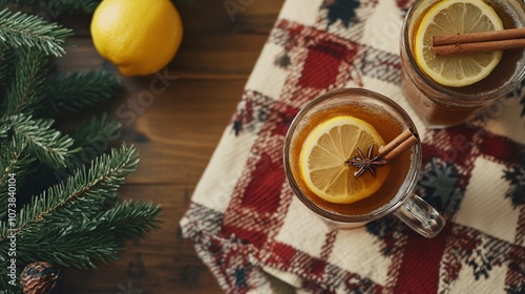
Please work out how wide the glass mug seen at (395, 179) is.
~9.3 cm
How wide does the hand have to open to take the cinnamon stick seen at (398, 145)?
~1.1 cm
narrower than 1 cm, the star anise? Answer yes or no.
no
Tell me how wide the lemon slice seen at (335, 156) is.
~6.0 cm
